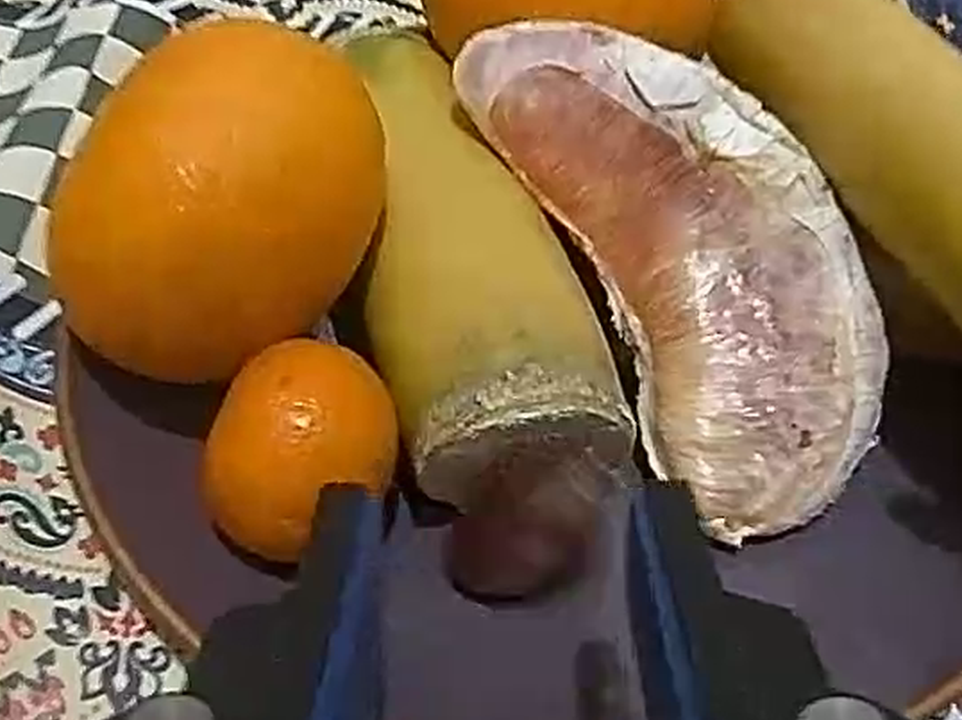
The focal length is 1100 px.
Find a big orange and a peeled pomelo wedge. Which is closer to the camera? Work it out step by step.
Big orange: at (217, 204), depth ≈ 16.1 cm
Peeled pomelo wedge: at (712, 227), depth ≈ 18.9 cm
Compare the depths: 16.1 < 18.9
Closer to the camera: big orange
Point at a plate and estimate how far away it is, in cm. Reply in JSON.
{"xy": [932, 567], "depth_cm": 16.9}
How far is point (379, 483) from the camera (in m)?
0.161
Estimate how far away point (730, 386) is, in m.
0.182
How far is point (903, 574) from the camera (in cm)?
17.0
